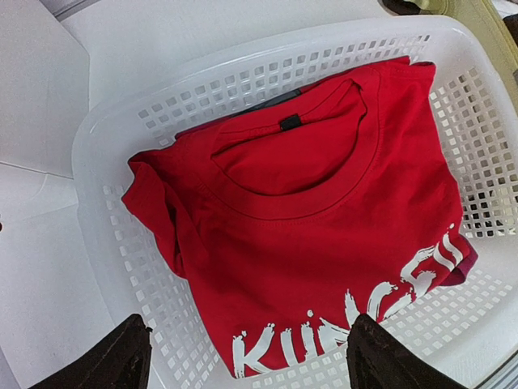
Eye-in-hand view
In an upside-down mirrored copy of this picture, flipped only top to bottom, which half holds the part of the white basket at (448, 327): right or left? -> Right.
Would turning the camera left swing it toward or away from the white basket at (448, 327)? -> Away from.
